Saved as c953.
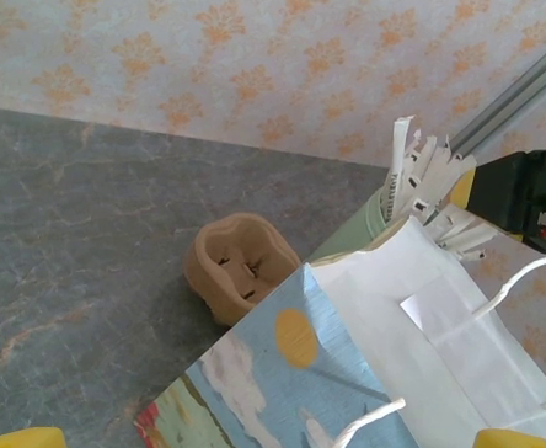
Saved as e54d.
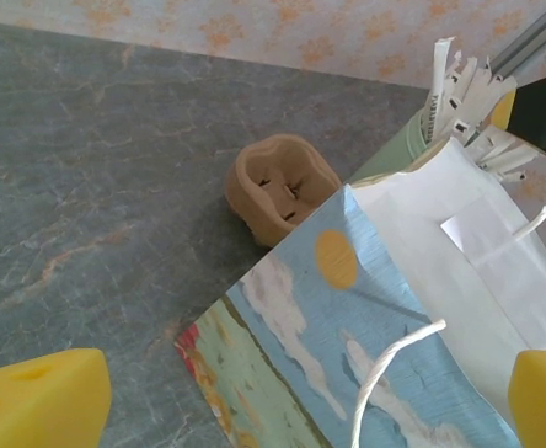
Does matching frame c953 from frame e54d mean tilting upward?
yes

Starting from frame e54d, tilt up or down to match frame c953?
up

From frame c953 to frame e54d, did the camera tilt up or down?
down

